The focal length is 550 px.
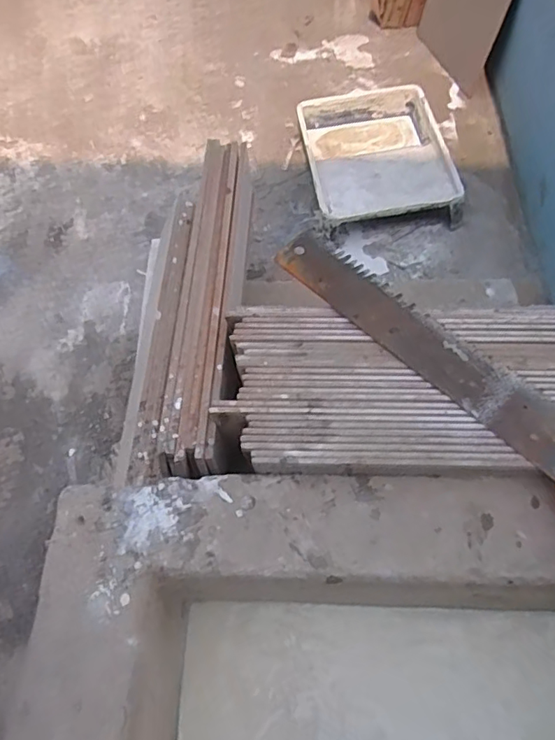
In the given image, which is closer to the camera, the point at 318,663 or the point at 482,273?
the point at 318,663

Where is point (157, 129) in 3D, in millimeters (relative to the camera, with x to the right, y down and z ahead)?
(-281, -565, 1282)

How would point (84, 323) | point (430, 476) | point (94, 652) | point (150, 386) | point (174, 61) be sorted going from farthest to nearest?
point (174, 61), point (84, 323), point (150, 386), point (430, 476), point (94, 652)

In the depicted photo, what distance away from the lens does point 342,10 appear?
149.4cm

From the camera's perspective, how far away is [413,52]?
1.357 m

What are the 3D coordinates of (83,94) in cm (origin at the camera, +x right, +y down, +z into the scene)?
(-48.5, -68.9, 136.6)

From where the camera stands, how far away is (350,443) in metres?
0.544

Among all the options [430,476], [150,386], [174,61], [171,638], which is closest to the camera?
[430,476]

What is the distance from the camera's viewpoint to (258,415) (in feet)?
1.848

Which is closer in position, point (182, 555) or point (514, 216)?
point (182, 555)

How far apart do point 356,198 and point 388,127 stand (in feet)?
0.883

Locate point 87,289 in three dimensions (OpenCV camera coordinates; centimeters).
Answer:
(-37.1, -15.6, 106.4)

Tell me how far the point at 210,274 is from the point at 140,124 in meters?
0.785

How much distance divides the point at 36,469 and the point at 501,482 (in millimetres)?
721

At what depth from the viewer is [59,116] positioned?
1353mm

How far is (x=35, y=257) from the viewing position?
43.86 inches

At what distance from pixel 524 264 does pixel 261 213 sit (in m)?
0.535

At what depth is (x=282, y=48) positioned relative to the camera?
1406mm

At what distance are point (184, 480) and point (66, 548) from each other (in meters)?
0.133

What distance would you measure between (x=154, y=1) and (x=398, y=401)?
155.8 cm

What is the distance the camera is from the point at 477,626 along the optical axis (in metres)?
0.690

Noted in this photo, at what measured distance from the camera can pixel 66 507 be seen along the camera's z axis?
570 mm

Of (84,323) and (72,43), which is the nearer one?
(84,323)
